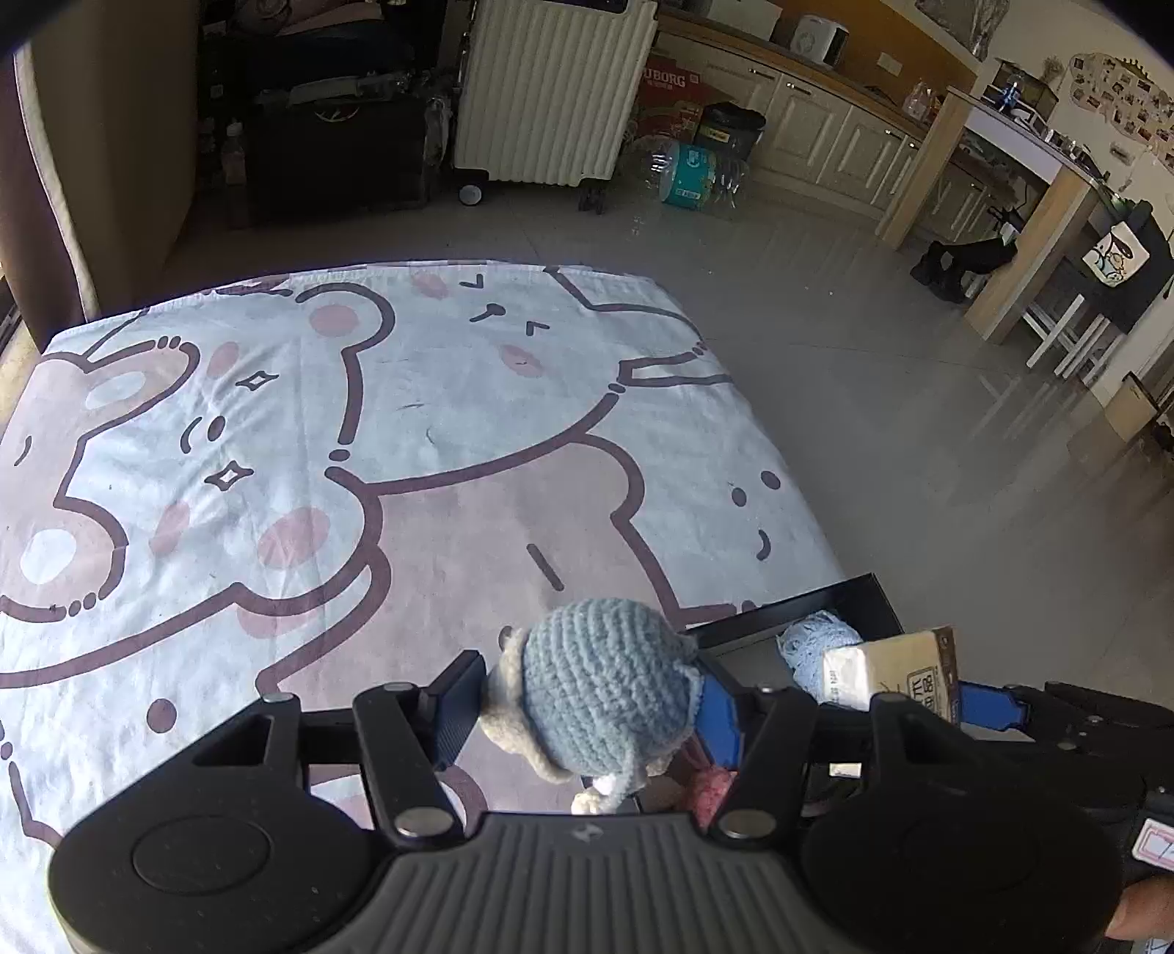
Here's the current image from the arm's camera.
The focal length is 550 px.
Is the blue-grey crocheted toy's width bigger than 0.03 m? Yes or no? Yes
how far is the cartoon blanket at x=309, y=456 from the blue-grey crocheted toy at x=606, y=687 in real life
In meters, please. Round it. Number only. 0.31
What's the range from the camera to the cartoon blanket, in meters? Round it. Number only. 0.34
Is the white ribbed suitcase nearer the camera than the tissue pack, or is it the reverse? tissue pack
